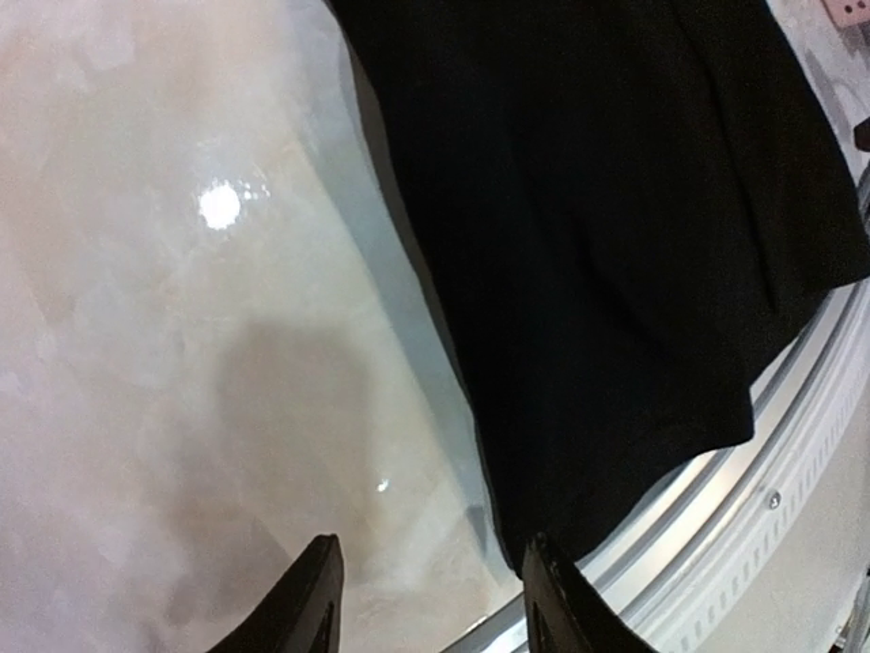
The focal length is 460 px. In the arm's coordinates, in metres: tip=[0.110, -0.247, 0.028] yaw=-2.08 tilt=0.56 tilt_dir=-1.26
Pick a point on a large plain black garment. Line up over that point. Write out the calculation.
Large plain black garment: pixel (623, 177)
Going straight down, the gripper lands at: (396, 514)
Error right in the image ~ 0.075 m
Error up in the image ~ 0.097 m
Image right, in the arm's axes = (cos(yaw), sin(yaw)) = (cos(-2.08), sin(-2.08)) = (-0.487, -0.873)
Image up, in the arm's axes = (-sin(yaw), cos(yaw)) = (0.873, -0.487)
Move = error right * image right + error up * image up = 0.075 * (-0.487, -0.873) + 0.097 * (0.873, -0.487) = (0.048, -0.113) m
Goal = tip + move = (0.110, -0.247) + (0.048, -0.113) = (0.158, -0.360) m
Length of the move = sqrt(0.048**2 + (-0.113)**2) = 0.123 m
Lined up before moving (within 0.02 m)? 0.123 >= 0.02, so no
